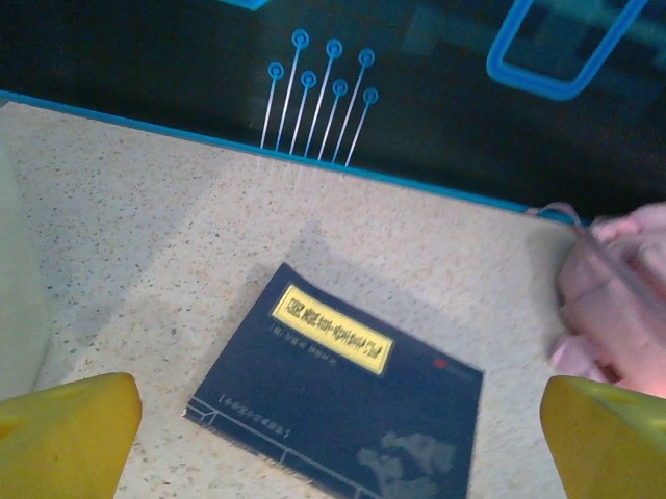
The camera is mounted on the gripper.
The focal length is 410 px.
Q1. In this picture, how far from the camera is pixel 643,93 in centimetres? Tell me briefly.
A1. That's 48.4 cm.

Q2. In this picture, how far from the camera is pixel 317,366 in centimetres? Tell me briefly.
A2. That's 28.7 cm.

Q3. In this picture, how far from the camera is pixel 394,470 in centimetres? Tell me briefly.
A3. That's 25.6 cm.

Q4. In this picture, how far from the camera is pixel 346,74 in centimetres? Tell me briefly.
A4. That's 44.9 cm.

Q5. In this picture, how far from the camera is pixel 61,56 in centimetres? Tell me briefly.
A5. That's 42.2 cm.

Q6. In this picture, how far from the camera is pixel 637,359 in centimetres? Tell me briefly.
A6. That's 33.3 cm.

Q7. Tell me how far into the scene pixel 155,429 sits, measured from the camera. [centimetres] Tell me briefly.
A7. Close to 24.0 cm.

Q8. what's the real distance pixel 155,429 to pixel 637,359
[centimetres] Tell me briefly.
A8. About 37.2 cm, straight-line.

